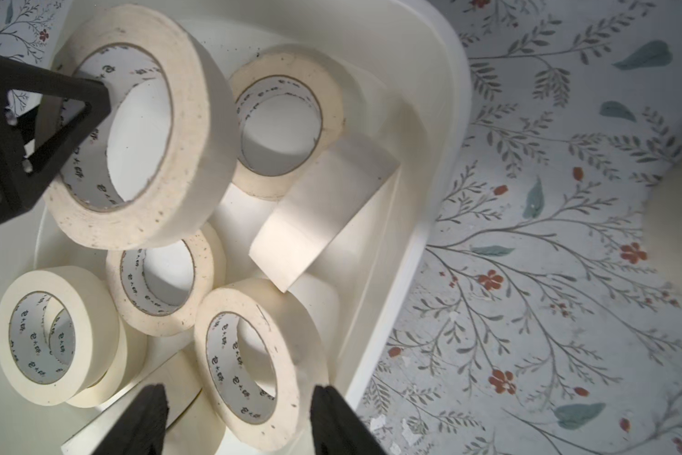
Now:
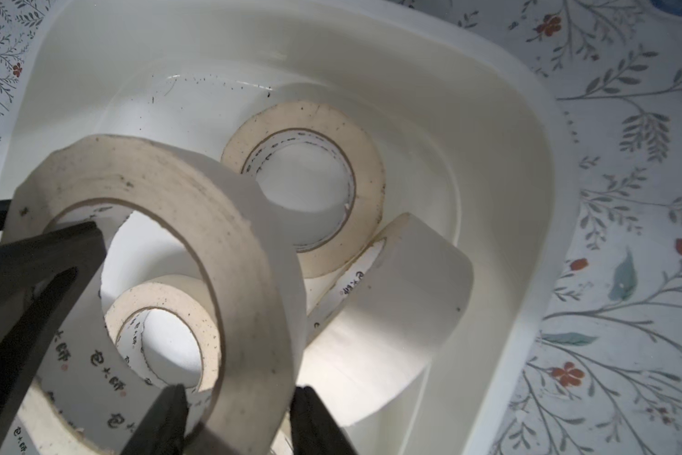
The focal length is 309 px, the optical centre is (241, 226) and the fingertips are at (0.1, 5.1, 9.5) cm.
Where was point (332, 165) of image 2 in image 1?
[307, 113]
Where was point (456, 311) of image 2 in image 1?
[377, 180]
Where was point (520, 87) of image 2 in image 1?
[429, 23]
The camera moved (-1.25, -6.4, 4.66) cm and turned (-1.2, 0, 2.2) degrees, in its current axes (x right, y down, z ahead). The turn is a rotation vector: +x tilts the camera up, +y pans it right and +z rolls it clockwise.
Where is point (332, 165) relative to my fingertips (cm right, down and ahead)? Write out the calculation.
Same point in image 1: (307, 113)
Lens distortion: small, but non-square pixels can throw off triangulation
Estimated depth ≈ 24.4 cm
Right of the camera ≈ 7.2 cm
Down from the camera ≈ -4.5 cm
Offset = (right, down, depth) - fingertips = (7.2, -4.5, 24.4) - (0.1, 5.1, 9.5) = (7.1, -9.6, 14.9) cm
If I closed now, would that point be between the fingertips? no
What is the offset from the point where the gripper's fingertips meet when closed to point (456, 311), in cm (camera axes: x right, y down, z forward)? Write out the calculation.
Same point in image 1: (377, 180)
Lens distortion: small
Without the rotation = (377, 180) rotated by (1.2, 0, -2.2) degrees = (375, 168)
Parallax in y = 168 - 311 = -143 px
Pixels from centre = 168 - 226 = -58 px
Depth = (focal length * move down - pixels from centre * move ahead) / parallax = (309 * (-6.4) - (-58) * 4.66) / (-143) = (-1977.6 - (-270.28)) / (-143) = -1707.32 / (-143) = 11.9 cm
Right of the camera ≈ 8.3 cm
Down from the camera ≈ 3.1 cm
Offset = (right, down, depth) - fingertips = (8.3, 3.1, 11.9) - (0.1, 5.1, 9.5) = (8.2, -2.0, 2.4) cm
If I closed now, would that point be between the fingertips? no
